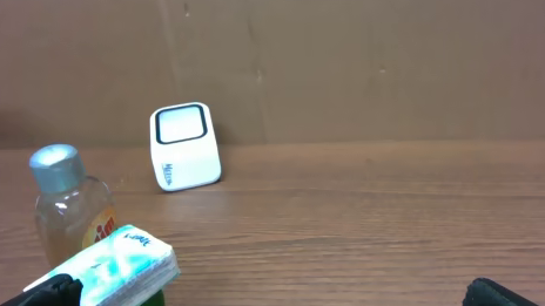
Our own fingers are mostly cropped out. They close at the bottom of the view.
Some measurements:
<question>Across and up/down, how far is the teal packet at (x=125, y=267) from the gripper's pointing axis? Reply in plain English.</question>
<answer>To center the teal packet at (x=125, y=267) on the tool axis, the gripper moves 9 cm left and 8 cm down.</answer>
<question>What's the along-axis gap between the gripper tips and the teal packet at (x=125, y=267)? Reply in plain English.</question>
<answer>Counting only the direction the gripper points, the teal packet is ahead of the jaw tips by 11 cm.</answer>
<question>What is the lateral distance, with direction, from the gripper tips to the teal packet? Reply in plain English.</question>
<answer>Laterally, the teal packet lies away from the gripper tips by 9 cm left.</answer>
